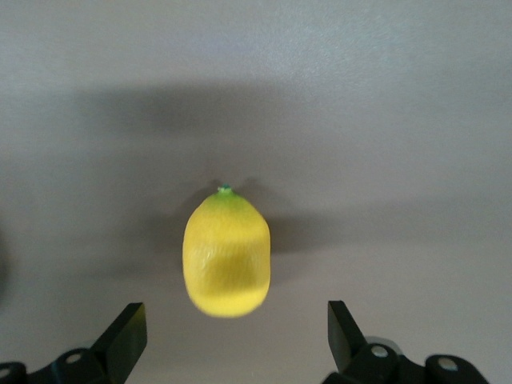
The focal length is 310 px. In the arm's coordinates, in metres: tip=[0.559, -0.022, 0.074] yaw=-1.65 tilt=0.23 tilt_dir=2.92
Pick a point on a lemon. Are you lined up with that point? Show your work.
Lemon: at (226, 256)
Where the gripper would land: (242, 263)
Error right in the picture ≈ -0.010 m
Error up in the picture ≈ 0.005 m
Picture right, in the arm's axes = (cos(yaw), sin(yaw)) = (cos(-1.65), sin(-1.65)) = (-0.079, -0.997)
Picture up, in the arm's axes = (-sin(yaw), cos(yaw)) = (0.997, -0.079)
Move = error right × picture right + error up × picture up = -0.010 × (-0.079, -0.997) + 0.005 × (0.997, -0.079) = (0.006, 0.010) m
Target = tip + move = (0.559, -0.022) + (0.006, 0.010) = (0.565, -0.012) m
Distance to move = √(0.006² + 0.010²) = 0.012 m
Lined up (within 0.02 m)? 0.012 < 0.02, so yes
